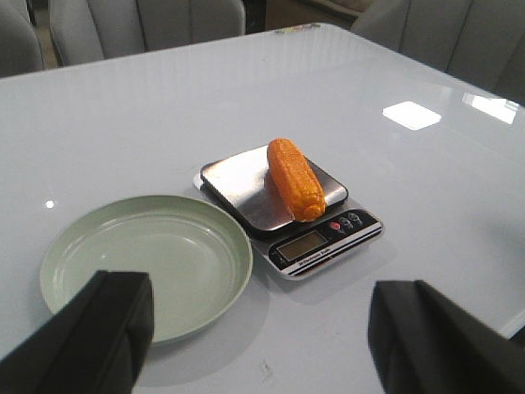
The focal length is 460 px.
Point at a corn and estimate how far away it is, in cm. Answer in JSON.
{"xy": [301, 191], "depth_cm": 47.1}
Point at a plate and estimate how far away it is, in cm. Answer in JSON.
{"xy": [193, 248], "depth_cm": 49.0}
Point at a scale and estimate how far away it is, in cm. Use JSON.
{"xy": [239, 182], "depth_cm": 53.8}
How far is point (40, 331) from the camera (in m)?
0.085
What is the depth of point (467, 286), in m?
0.484
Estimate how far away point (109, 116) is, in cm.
72.2
